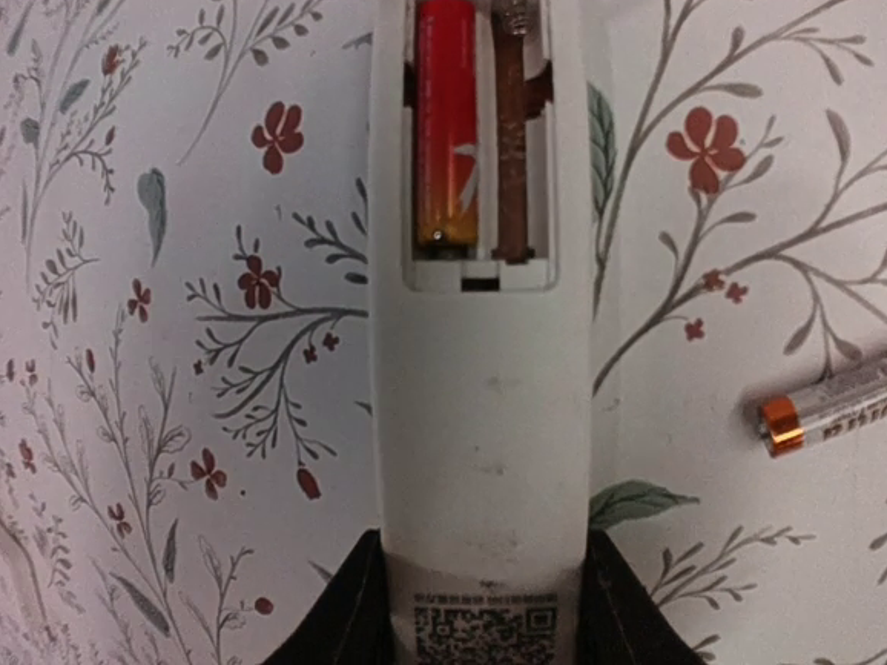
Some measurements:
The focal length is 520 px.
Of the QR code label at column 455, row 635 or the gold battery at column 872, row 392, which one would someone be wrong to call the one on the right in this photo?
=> the QR code label
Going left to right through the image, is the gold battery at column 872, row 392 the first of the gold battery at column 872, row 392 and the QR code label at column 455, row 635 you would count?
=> no
